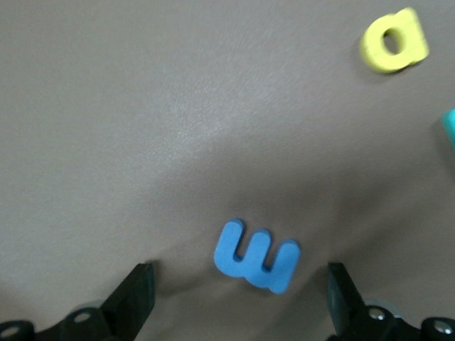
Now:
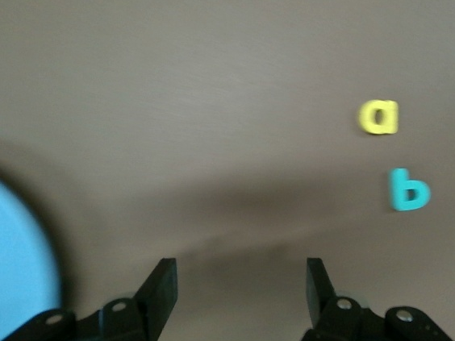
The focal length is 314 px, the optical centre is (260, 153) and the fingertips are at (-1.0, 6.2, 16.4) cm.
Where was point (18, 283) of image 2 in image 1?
out of view
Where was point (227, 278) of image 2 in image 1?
out of view
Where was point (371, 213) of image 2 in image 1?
[436, 186]
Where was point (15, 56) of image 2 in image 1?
out of view
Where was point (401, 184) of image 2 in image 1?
out of view
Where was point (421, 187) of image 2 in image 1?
out of view
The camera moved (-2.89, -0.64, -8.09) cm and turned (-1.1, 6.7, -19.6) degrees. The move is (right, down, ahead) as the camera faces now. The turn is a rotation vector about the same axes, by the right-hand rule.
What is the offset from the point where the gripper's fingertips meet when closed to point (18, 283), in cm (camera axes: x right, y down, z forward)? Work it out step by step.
Same point in image 1: out of view, so can't triangulate
Depth by eye ≈ 20.6 cm
Right of the camera = (x - centre x) × depth / focal length = (18 - 260) × 20.6 / 314 = -15.9 cm
Down from the camera = (y - centre y) × depth / focal length = (283 - 153) × 20.6 / 314 = 8.5 cm
Offset = (right, down, depth) - fingertips = (-15.9, 8.5, 20.6) - (-1.0, 6.2, 16.4) = (-14.9, 2.3, 4.2) cm
Would closing now pinch that exact spot? no
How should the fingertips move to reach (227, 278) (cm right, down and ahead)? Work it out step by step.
Same point in image 1: out of view, so can't triangulate
Depth by eye ≈ 22.7 cm
Right of the camera = (x - centre x) × depth / focal length = (227 - 260) × 22.7 / 314 = -2.4 cm
Down from the camera = (y - centre y) × depth / focal length = (278 - 153) × 22.7 / 314 = 9.0 cm
Offset = (right, down, depth) - fingertips = (-2.4, 9.0, 22.7) - (-1.0, 6.2, 16.4) = (-1.4, 2.8, 6.3) cm
Would closing now pinch that exact spot? no
